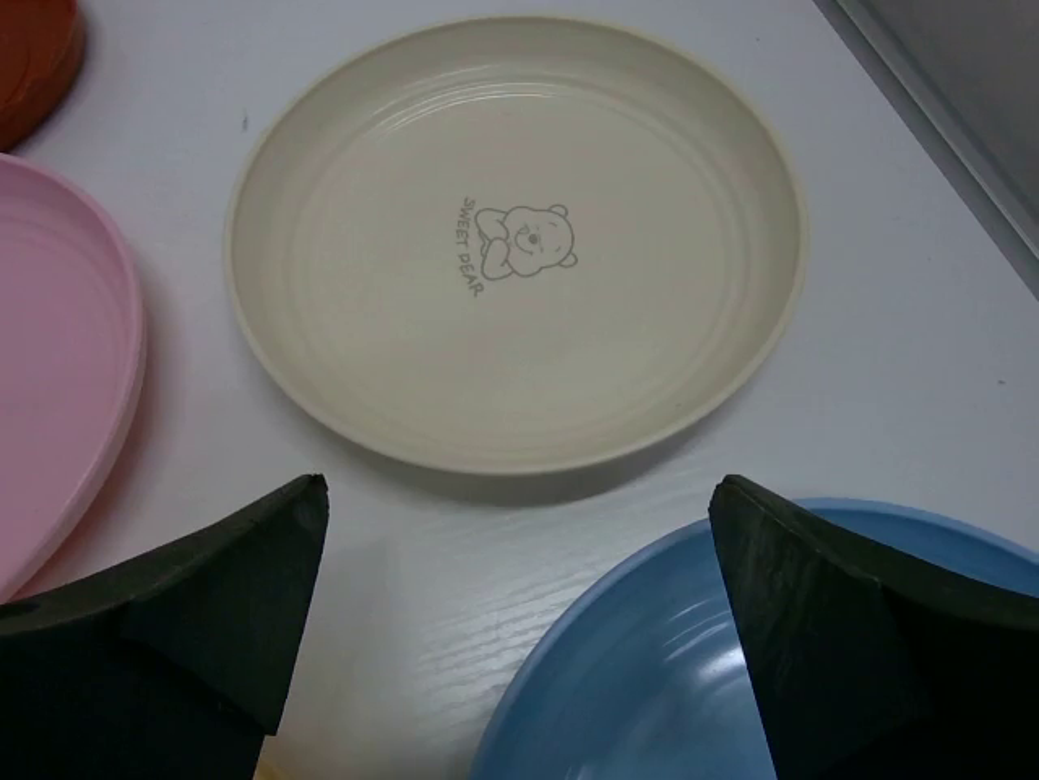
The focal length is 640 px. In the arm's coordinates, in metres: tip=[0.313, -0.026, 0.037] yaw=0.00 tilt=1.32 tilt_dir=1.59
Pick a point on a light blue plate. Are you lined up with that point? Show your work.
Light blue plate: pixel (682, 684)
Spot straight below the gripper: (529, 542)
Offset right in the picture ≈ 0.041 m
Offset up in the picture ≈ -0.040 m
Picture right, in the arm's axes = (cos(yaw), sin(yaw)) = (cos(0.00), sin(0.00)) = (1.000, 0.000)
Picture up, in the arm's axes = (-sin(yaw), cos(yaw)) = (0.000, 1.000)
Move = offset right × picture right + offset up × picture up = 0.041 × (1.000, 0.000) + (-0.040) × (0.000, 1.000) = (0.041, -0.040) m
Goal = tip + move = (0.313, -0.026) + (0.041, -0.040) = (0.354, -0.066) m
Distance to move = √(0.041² + (-0.040)²) = 0.057 m
Lined up (within 0.02 m)? 0.057 ≥ 0.02, so no
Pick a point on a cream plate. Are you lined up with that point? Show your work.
Cream plate: pixel (517, 242)
Spot straight below the gripper: (529, 542)
Offset right in the picture ≈ -0.005 m
Offset up in the picture ≈ 0.111 m
Picture right, in the arm's axes = (cos(yaw), sin(yaw)) = (cos(0.00), sin(0.00)) = (1.000, 0.000)
Picture up, in the arm's axes = (-sin(yaw), cos(yaw)) = (0.000, 1.000)
Move = offset right × picture right + offset up × picture up = -0.005 × (1.000, 0.000) + 0.111 × (0.000, 1.000) = (-0.005, 0.111) m
Goal = tip + move = (0.313, -0.026) + (-0.005, 0.111) = (0.308, 0.085) m
Distance to move = √((-0.005)² + 0.111²) = 0.111 m
Lined up (within 0.02 m)? 0.111 ≥ 0.02, so no
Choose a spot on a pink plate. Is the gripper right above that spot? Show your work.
Pink plate: pixel (57, 359)
Spot straight below the gripper: (529, 542)
Offset right in the picture ≈ -0.167 m
Offset up in the picture ≈ 0.066 m
Picture right, in the arm's axes = (cos(yaw), sin(yaw)) = (cos(0.00), sin(0.00)) = (1.000, 0.000)
Picture up, in the arm's axes = (-sin(yaw), cos(yaw)) = (0.000, 1.000)
Move = offset right × picture right + offset up × picture up = -0.167 × (1.000, 0.000) + 0.066 × (0.000, 1.000) = (-0.167, 0.066) m
Goal = tip + move = (0.313, -0.026) + (-0.167, 0.066) = (0.146, 0.040) m
Distance to move = √((-0.167)² + 0.066²) = 0.180 m
Lined up (within 0.02 m)? 0.180 ≥ 0.02, so no
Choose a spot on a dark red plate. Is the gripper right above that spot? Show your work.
Dark red plate: pixel (33, 67)
Spot straight below the gripper: (529, 542)
Offset right in the picture ≈ -0.217 m
Offset up in the picture ≈ 0.208 m
Picture right, in the arm's axes = (cos(yaw), sin(yaw)) = (cos(0.00), sin(0.00)) = (1.000, 0.000)
Picture up, in the arm's axes = (-sin(yaw), cos(yaw)) = (0.000, 1.000)
Move = offset right × picture right + offset up × picture up = -0.217 × (1.000, 0.000) + 0.208 × (0.000, 1.000) = (-0.217, 0.208) m
Goal = tip + move = (0.313, -0.026) + (-0.217, 0.208) = (0.096, 0.182) m
Distance to move = √((-0.217)² + 0.208²) = 0.301 m
Lined up (within 0.02 m)? 0.301 ≥ 0.02, so no
